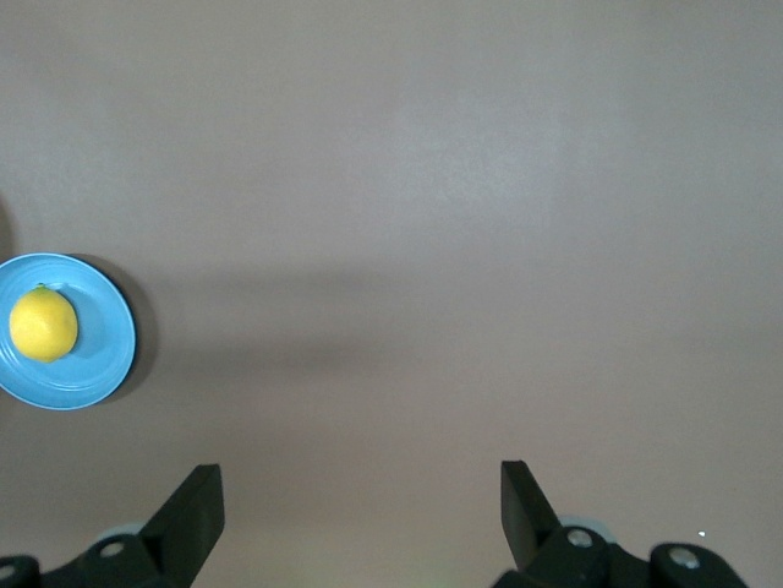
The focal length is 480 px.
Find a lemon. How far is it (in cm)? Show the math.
Position in the image: (43, 322)
Opposite edges: (23, 295), (63, 355)
Size in the image = √((63 − 23)² + (355 − 295)²) = 72 px
Physical size ≈ 8.1 cm
Depth = focal length × physical size / size in the image = 480 × 8.1 / 72 = 54.0 cm
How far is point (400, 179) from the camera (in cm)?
57.0
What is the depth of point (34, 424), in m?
0.619
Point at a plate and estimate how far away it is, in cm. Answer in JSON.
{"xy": [104, 350], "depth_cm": 59.2}
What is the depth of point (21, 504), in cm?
63.7
